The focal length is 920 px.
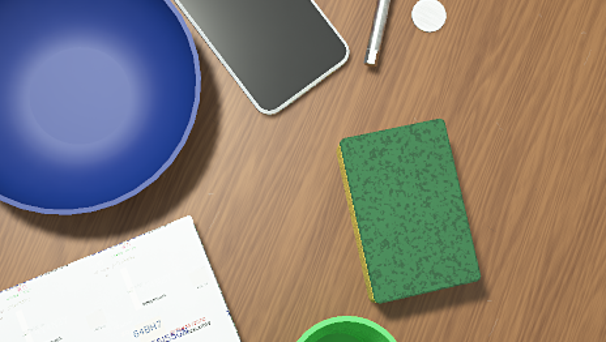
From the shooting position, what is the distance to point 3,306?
58.8 centimetres

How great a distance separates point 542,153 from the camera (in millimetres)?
625

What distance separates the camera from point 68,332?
58.7 centimetres

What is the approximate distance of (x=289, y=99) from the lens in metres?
0.615

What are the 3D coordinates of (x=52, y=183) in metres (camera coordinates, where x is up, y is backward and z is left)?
(-0.008, -0.596, 0.158)

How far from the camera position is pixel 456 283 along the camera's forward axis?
574 millimetres

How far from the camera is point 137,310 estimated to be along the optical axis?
59.0cm

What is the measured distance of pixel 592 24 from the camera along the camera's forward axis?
0.637m

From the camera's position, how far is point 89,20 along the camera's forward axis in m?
0.617

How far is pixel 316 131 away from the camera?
2.039ft
